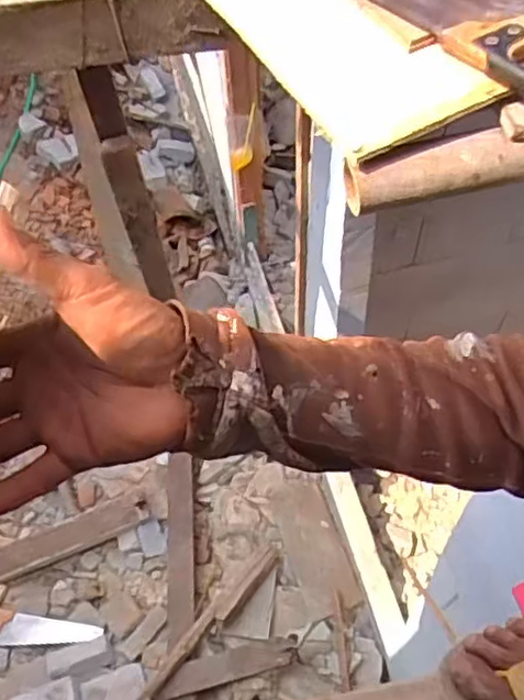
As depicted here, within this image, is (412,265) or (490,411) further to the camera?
(412,265)

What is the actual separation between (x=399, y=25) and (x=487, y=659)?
24.87 inches

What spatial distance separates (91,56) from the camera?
1033 millimetres

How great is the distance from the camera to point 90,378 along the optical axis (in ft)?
1.096

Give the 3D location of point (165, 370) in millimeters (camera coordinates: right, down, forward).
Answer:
(-45, 10, 318)

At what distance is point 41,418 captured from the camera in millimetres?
343

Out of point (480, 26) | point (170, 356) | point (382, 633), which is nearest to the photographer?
point (170, 356)

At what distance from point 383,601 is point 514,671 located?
1826 mm

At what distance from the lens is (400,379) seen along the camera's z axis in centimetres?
36.0

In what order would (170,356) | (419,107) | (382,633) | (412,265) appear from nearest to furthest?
(170,356) < (419,107) < (412,265) < (382,633)

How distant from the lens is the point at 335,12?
0.778 metres

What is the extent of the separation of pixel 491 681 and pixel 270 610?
1.858 m

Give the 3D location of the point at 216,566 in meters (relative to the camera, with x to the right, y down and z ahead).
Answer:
(-0.155, 0.749, 2.353)

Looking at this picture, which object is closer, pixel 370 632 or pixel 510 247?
pixel 510 247

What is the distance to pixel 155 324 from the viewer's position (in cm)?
31.5

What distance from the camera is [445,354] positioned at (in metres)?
0.379

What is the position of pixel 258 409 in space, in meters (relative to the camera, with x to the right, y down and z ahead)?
(-0.002, 0.029, 0.326)

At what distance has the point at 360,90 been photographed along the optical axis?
92.7 cm

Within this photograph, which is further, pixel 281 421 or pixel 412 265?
pixel 412 265

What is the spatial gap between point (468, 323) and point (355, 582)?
961 mm

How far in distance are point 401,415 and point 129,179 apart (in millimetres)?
1088

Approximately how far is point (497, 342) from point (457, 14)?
46.3cm

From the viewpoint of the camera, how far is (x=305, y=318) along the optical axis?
1923mm
